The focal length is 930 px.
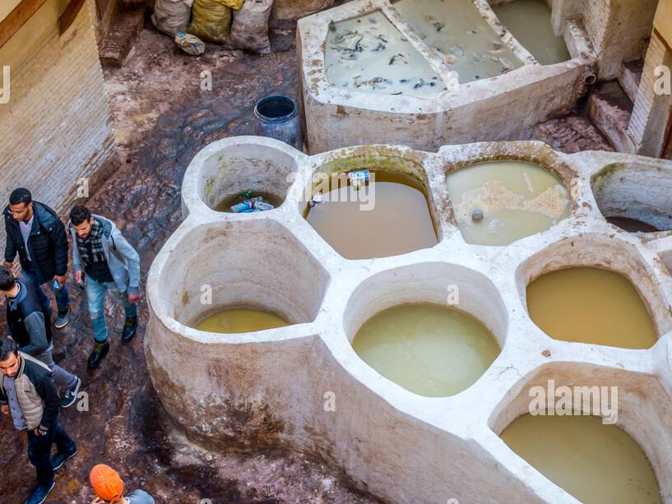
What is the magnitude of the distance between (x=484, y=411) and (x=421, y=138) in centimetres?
362

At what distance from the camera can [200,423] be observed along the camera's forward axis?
26.1ft

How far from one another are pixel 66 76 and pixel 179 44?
311 cm

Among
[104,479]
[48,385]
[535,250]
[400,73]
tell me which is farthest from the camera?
[400,73]

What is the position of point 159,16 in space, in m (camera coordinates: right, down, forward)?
(-2.34, -3.11, 12.27)

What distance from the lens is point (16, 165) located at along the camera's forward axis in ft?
28.8

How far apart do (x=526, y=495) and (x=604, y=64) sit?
5602 millimetres

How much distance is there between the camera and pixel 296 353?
7.49 metres

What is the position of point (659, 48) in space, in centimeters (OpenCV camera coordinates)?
(314, -198, 903)

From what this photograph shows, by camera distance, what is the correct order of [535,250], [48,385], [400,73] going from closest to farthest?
[48,385] < [535,250] < [400,73]

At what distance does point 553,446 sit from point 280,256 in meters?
2.88

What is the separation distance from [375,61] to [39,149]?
3732 mm

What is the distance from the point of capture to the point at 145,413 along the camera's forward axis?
8305 mm

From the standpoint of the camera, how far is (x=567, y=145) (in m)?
10.1

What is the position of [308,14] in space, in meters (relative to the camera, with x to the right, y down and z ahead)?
(-0.38, -3.24, 12.63)

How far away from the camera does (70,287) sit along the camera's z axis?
9131 millimetres

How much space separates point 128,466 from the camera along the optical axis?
7881 millimetres

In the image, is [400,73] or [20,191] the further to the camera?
[400,73]

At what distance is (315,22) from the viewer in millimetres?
10588

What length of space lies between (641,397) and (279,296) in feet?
11.0

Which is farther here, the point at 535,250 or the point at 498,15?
the point at 498,15

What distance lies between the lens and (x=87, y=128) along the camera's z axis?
9797mm

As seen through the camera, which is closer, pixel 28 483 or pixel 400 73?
pixel 28 483
